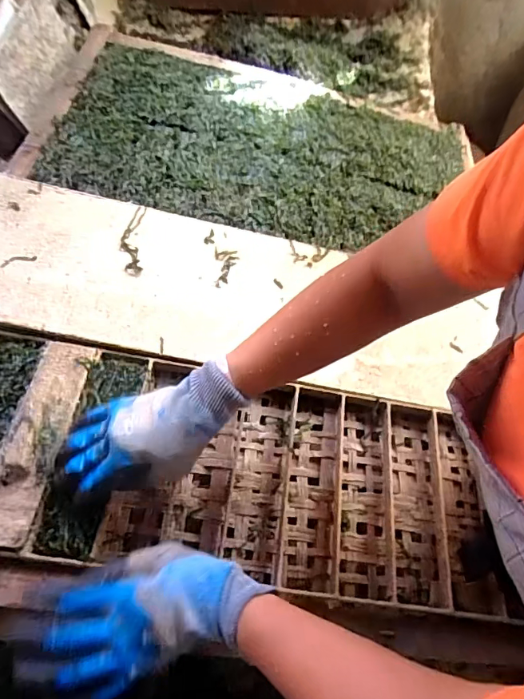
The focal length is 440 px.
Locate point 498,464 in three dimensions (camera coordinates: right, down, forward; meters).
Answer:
(0.153, 0.074, 0.278)

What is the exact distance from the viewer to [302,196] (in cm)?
74.3

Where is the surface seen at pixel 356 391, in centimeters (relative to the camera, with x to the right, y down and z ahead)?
(12.0, 5.3, 55.4)

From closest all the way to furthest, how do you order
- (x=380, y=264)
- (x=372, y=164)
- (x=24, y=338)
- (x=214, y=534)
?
(x=380, y=264), (x=214, y=534), (x=24, y=338), (x=372, y=164)

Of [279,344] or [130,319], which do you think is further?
[130,319]

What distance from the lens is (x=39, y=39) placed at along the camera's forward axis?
33.19 inches

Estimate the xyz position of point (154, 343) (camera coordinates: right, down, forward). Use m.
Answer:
(-0.129, -0.006, 0.544)

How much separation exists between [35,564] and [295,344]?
0.32 m

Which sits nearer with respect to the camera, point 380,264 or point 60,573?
point 380,264

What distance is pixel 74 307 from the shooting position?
554mm

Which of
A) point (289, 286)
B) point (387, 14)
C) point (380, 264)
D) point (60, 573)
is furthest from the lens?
point (387, 14)

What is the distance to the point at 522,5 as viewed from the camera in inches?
51.22

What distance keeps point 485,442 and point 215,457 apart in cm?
30.3

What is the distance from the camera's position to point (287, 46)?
106.8cm

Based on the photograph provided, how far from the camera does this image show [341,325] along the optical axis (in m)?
0.39

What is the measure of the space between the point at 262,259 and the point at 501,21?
1300mm

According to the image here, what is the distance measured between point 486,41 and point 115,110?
4.054 ft

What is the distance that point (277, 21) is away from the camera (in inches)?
51.77

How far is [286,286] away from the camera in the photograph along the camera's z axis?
0.63m

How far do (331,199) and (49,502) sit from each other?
23.79 inches

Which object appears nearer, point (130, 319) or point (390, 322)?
point (390, 322)

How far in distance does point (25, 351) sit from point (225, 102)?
590 millimetres

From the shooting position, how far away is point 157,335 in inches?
21.63
